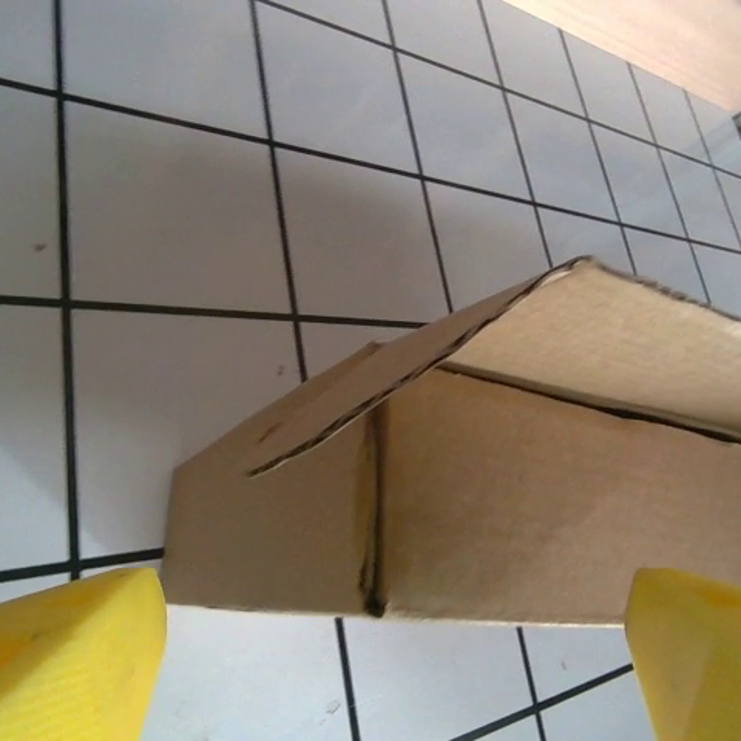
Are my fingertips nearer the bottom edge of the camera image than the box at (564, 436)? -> yes
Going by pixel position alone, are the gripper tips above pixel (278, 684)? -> yes
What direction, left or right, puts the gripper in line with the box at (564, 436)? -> right
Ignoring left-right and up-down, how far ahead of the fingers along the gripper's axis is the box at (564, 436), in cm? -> 5.1
